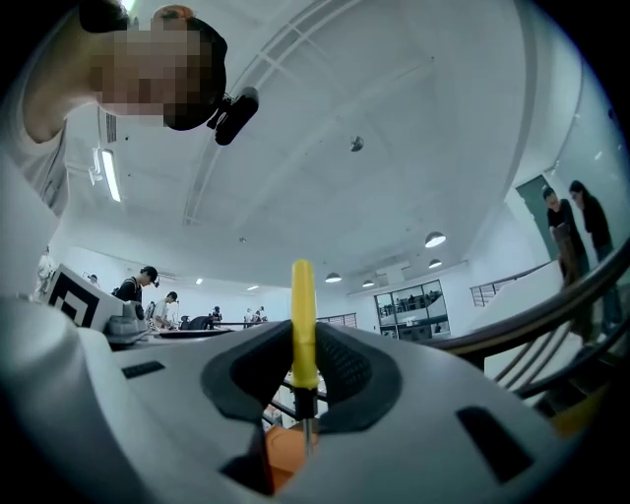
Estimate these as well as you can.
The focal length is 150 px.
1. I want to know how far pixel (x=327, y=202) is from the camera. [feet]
10.5 ft
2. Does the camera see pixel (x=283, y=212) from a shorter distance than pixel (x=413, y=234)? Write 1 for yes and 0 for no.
1
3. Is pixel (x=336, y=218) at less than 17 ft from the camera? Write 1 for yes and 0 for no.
1
